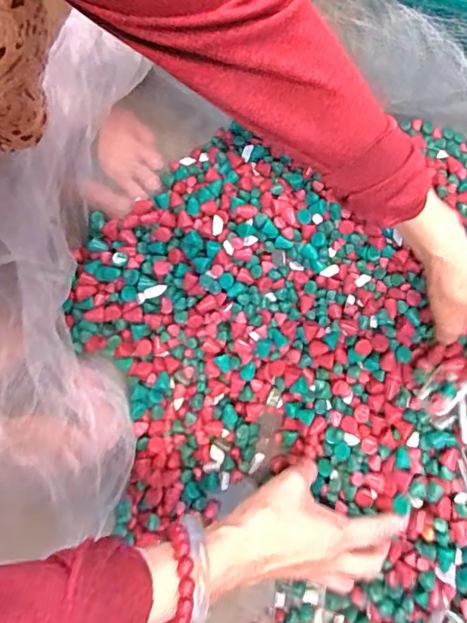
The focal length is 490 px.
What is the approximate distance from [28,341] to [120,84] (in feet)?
0.690

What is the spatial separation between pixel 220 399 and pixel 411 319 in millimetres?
191

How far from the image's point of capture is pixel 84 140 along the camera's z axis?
41.6cm

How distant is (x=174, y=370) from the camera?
50.0cm

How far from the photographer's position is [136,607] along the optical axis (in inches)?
13.74

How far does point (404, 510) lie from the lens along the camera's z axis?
1.401 feet

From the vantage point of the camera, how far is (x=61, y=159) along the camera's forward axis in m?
0.414

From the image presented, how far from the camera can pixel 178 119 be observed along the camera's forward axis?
0.499 meters

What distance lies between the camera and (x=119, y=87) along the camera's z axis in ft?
1.326

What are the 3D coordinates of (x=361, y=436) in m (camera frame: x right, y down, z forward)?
(0.113, 0.099, 0.443)

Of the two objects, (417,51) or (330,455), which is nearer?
(417,51)

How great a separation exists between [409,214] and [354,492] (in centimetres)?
24.1

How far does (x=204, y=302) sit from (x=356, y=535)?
224 millimetres

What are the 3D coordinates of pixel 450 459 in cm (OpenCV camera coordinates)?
(18.2, 11.7, 41.8)

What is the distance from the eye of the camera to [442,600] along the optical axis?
0.419 meters

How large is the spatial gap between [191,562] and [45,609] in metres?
0.078

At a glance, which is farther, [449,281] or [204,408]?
[204,408]

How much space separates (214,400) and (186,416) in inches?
1.04

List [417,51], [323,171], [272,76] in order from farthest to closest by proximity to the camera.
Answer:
[417,51] > [323,171] > [272,76]

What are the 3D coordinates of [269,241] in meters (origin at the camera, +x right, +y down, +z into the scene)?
(0.036, -0.070, 0.464)

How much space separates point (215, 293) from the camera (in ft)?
1.573

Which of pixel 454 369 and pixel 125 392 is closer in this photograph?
pixel 454 369

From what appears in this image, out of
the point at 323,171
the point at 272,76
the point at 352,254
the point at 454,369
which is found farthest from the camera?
the point at 352,254
